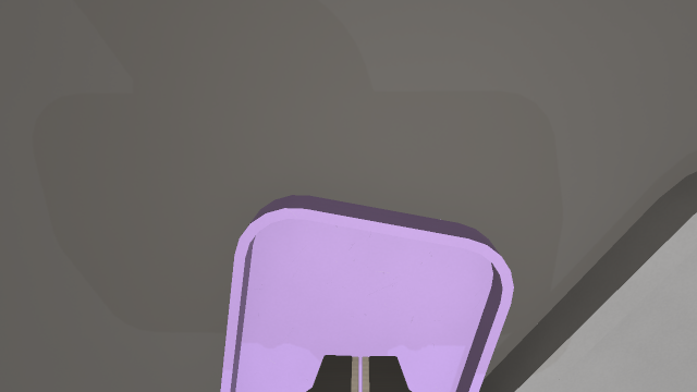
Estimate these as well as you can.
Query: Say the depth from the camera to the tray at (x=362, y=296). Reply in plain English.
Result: In camera coordinates, the tray at (x=362, y=296) has a depth of 11.9 cm.
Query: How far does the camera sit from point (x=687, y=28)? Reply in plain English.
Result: Point (x=687, y=28) lies at roughly 9.6 cm from the camera.
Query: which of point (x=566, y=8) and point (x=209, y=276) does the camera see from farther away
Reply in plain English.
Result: In this photo, of point (x=566, y=8) and point (x=209, y=276), the more distant one is point (x=209, y=276).
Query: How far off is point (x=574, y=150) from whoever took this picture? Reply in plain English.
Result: The distance from the camera to point (x=574, y=150) is 10.6 cm.
